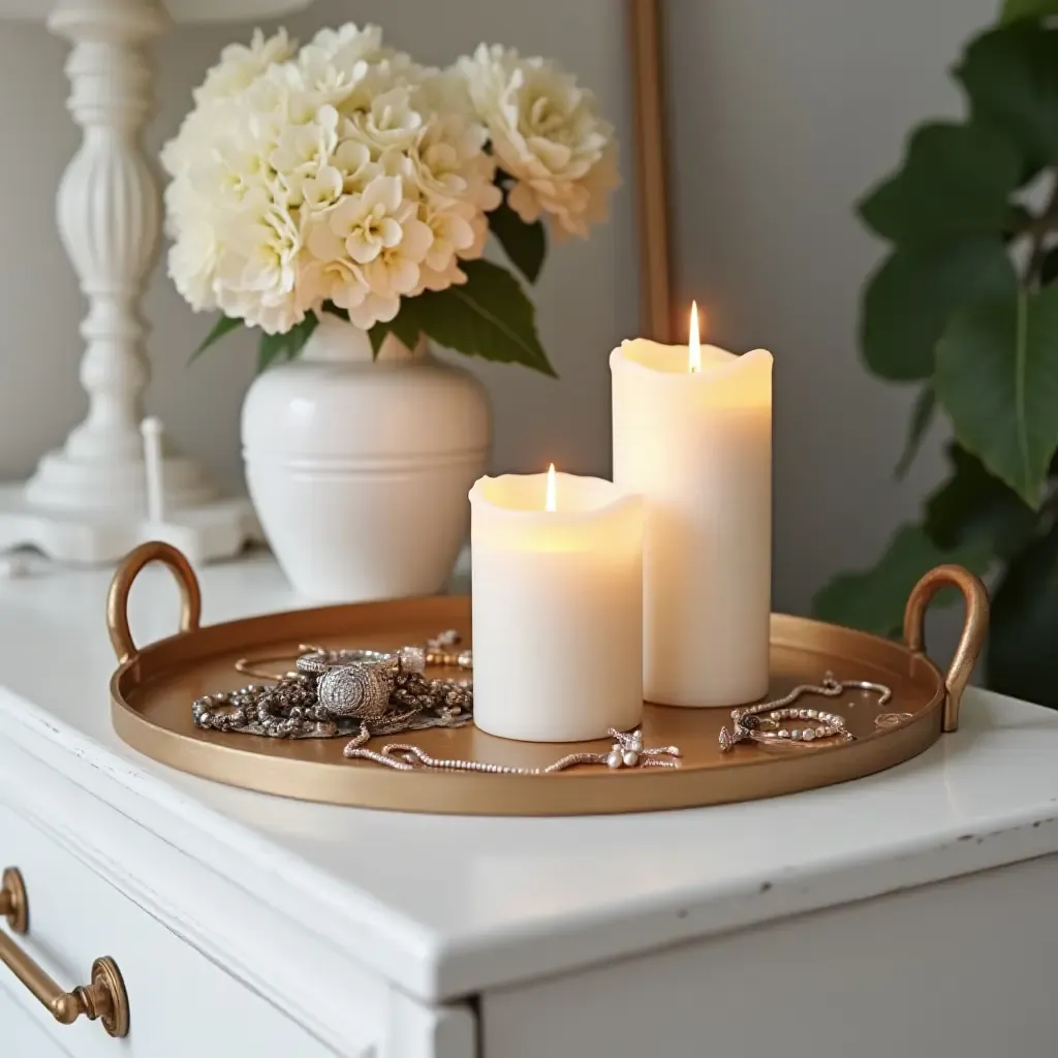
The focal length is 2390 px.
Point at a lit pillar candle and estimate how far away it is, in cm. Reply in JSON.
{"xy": [698, 515], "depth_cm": 103.8}
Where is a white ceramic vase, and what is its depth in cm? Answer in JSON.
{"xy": [365, 464], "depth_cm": 134.8}
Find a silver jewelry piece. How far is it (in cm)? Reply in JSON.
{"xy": [613, 759], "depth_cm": 95.8}
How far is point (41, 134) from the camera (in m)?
1.749
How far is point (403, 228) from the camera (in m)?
1.286
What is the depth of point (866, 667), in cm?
112.6
